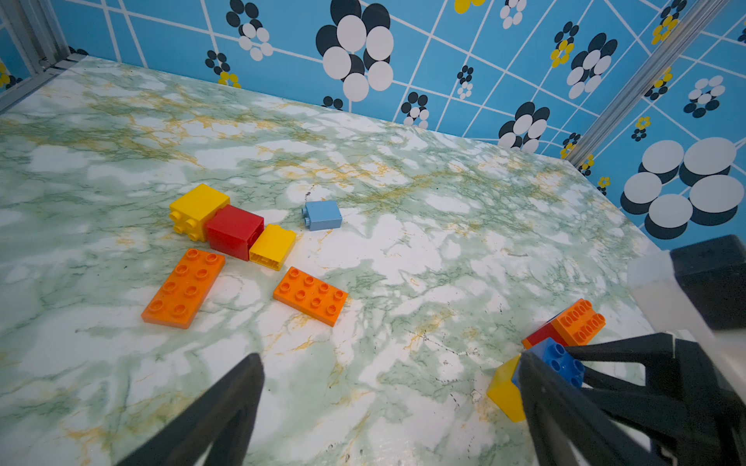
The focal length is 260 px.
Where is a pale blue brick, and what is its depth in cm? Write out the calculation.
Pixel: (323, 216)
Endpoints: (303, 216), (341, 214)
Size in the image = sqrt((341 - 303)^2 + (216 - 214)^2) = 38 px
True size: about 4.5 cm
Distance = focal length * true size / size in the image = 260 * 4.5 / 38 = 30.8 cm
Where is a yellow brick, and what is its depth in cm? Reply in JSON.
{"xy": [198, 210], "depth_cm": 25.2}
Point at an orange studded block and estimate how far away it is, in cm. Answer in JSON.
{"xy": [579, 322], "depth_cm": 27.6}
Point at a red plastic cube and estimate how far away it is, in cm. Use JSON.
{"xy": [234, 232], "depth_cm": 24.9}
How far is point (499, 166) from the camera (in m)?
0.629
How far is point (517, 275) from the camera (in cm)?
38.5
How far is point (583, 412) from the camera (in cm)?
6.7
